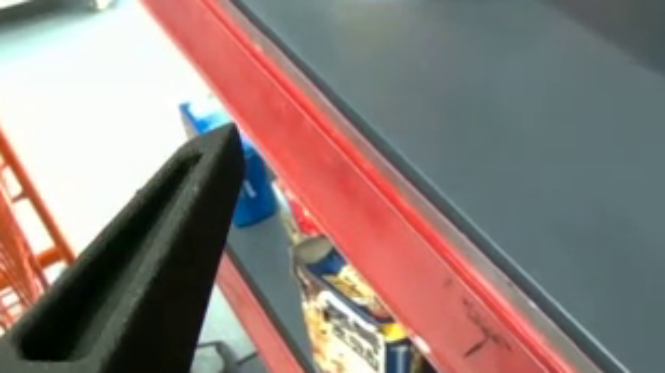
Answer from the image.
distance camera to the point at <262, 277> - 77.3 cm
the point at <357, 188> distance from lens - 30.6 cm
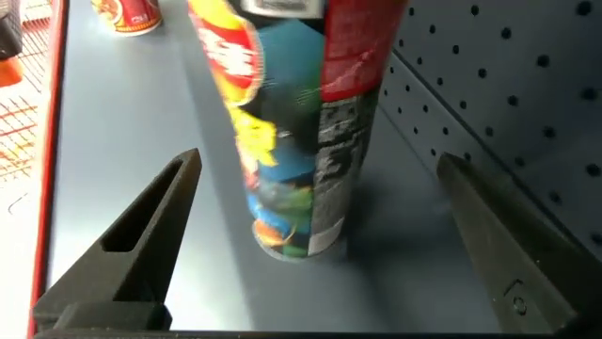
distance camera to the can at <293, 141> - 11.0 cm
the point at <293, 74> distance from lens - 8.7 cm
